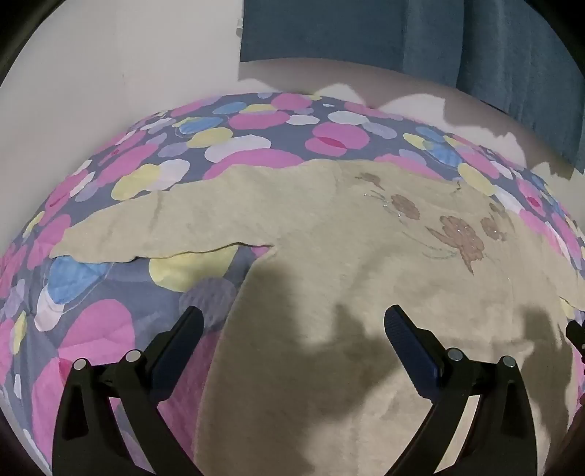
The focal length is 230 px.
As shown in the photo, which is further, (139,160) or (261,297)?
(139,160)

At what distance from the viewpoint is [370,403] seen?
0.363 ft

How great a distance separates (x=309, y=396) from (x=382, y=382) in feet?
0.162

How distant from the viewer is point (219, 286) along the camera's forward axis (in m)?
0.181

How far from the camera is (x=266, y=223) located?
0.231m

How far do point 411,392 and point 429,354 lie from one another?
0.083 m

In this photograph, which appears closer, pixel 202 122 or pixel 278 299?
pixel 278 299

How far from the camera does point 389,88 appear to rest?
533mm

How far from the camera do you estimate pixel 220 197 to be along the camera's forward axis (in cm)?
26.2

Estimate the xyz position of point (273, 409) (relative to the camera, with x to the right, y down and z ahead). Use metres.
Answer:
(-0.012, 0.101, 0.111)

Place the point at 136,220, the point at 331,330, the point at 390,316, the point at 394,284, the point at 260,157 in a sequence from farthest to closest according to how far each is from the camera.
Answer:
1. the point at 260,157
2. the point at 136,220
3. the point at 394,284
4. the point at 331,330
5. the point at 390,316

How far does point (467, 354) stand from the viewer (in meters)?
0.125

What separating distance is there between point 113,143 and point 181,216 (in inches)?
24.63

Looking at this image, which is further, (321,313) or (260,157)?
(260,157)

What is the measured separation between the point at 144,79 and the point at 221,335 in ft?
3.290

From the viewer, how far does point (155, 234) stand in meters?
0.222

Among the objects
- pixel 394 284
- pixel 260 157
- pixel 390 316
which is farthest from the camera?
pixel 260 157

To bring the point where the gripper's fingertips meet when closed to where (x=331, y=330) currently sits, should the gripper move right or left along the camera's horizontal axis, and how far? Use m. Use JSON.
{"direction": "right", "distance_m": 0.027}

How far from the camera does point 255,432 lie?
0.099 metres

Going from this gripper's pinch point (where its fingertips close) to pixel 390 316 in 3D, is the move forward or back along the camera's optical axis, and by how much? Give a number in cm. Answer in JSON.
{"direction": "back", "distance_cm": 3.0}

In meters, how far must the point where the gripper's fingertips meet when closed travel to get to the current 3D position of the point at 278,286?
0.049

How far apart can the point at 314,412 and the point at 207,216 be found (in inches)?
8.62

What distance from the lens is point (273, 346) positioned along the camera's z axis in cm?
14.2

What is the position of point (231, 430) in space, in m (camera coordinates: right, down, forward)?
(-0.038, 0.114, 0.099)

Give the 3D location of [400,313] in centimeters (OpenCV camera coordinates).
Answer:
(5.0, 3.2, 9.2)

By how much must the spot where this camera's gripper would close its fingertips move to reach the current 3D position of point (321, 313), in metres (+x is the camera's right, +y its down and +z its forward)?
(0.022, 0.017, 0.032)

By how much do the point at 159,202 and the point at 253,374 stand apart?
0.251 m
